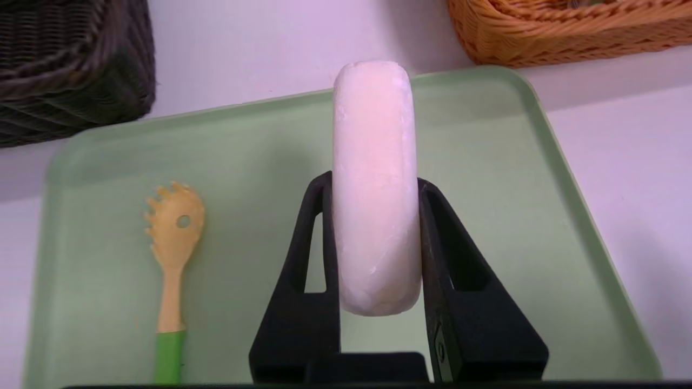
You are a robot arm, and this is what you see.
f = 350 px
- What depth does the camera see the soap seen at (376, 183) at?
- 103 millimetres.
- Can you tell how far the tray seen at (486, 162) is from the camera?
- 272 millimetres.
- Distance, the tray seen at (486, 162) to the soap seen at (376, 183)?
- 198 millimetres.
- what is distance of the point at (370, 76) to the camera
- 111 millimetres.
